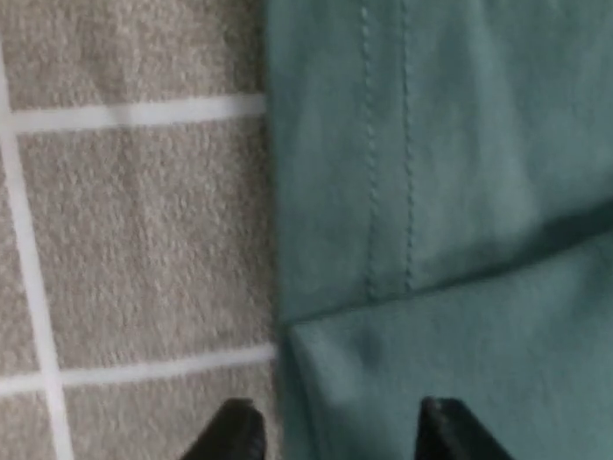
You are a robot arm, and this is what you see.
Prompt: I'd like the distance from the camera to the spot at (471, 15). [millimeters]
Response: 124 mm

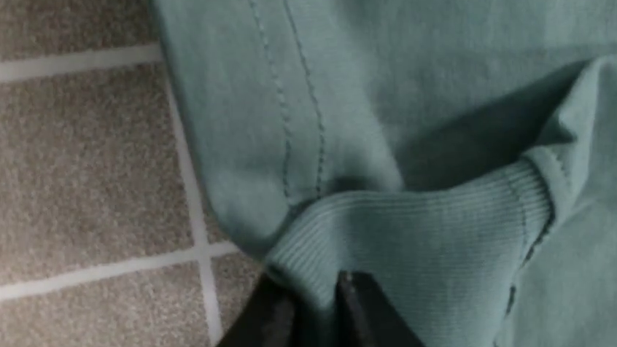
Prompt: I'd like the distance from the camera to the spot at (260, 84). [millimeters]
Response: 118 mm

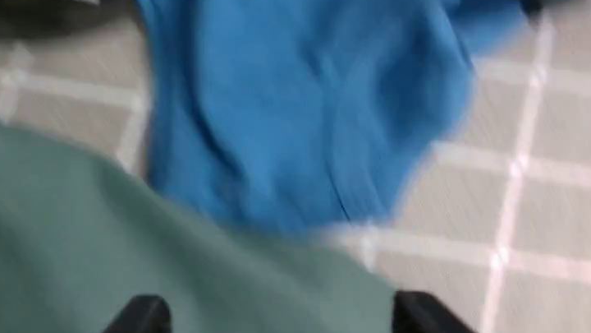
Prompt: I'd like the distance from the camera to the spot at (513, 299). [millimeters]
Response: 275 mm

